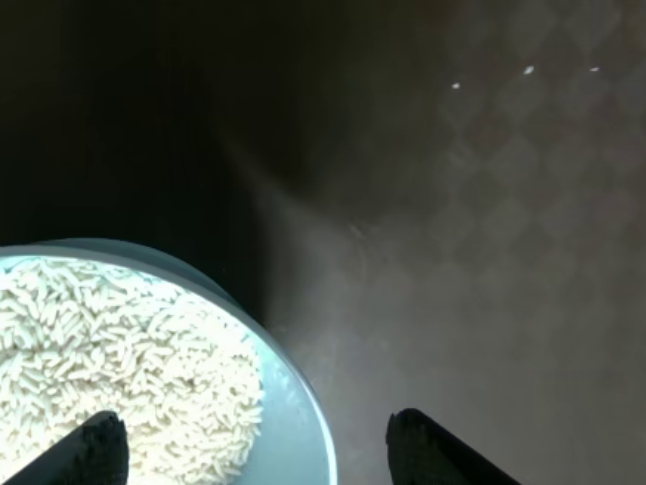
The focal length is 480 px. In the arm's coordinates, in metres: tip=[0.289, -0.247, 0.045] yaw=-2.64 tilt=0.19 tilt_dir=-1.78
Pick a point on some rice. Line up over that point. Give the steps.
Rice: pixel (80, 339)
Going straight down, the gripper lands at: (231, 339)
Offset right in the picture ~ -0.042 m
Offset up in the picture ~ 0.000 m
Picture right, in the arm's axes = (cos(yaw), sin(yaw)) = (cos(-2.64), sin(-2.64)) = (-0.877, -0.481)
Picture up, in the arm's axes = (-sin(yaw), cos(yaw)) = (0.481, -0.877)
Move = offset right * picture right + offset up * picture up = -0.042 * (-0.877, -0.481) + 0.000 * (0.481, -0.877) = (0.037, 0.020) m
Target = tip + move = (0.289, -0.247) + (0.037, 0.020) = (0.326, -0.227) m
Length of the move = sqrt(0.037**2 + 0.020**2) = 0.042 m
Lined up before the move (within 0.02 m)? 0.042 >= 0.02, so no
